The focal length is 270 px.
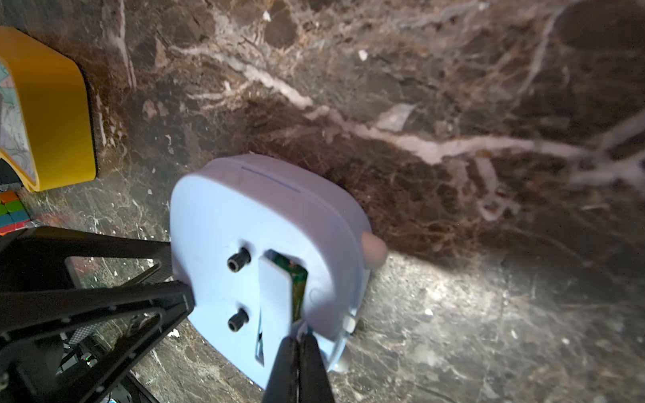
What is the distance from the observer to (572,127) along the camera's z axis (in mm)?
82

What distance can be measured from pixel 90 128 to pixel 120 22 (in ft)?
0.330

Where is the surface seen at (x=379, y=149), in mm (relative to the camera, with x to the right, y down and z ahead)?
(21, -19, 107)

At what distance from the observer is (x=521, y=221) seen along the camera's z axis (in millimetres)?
94

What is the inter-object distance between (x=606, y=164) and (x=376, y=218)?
6.7 cm

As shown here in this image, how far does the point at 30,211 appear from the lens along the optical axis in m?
0.366

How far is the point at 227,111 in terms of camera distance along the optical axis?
0.135 metres

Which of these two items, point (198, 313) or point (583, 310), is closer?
point (583, 310)

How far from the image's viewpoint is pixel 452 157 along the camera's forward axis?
0.319 ft

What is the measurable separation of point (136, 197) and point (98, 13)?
12.2cm

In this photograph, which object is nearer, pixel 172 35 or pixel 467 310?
pixel 467 310

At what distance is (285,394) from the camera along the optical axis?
0.068 meters

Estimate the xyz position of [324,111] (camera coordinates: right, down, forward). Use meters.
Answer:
(0.000, -0.035, 0.112)

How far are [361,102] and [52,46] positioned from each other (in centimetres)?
27.3

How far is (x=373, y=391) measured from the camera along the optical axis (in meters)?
0.147

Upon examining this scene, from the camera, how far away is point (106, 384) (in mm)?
110
